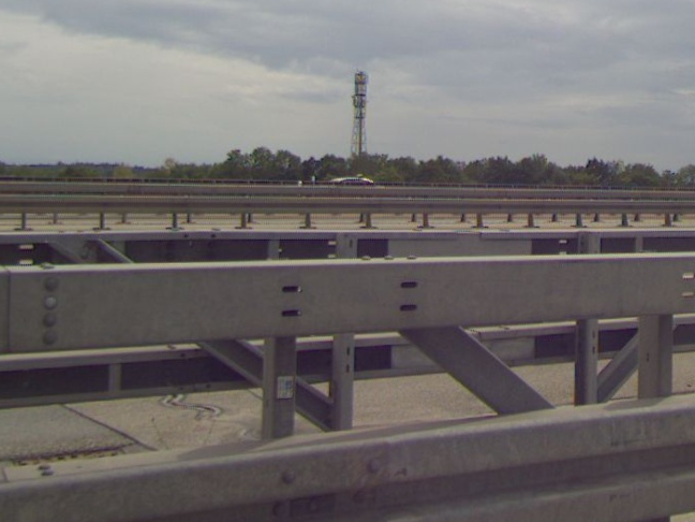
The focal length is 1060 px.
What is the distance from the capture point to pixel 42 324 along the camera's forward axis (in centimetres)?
957

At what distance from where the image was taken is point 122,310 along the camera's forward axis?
10.4 m

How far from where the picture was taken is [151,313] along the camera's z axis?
1020 centimetres

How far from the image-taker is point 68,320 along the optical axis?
32.1 ft

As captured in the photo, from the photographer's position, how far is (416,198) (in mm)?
22665

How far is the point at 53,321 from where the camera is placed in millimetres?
9836

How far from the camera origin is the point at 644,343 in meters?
5.61

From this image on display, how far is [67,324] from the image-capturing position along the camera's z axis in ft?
31.7
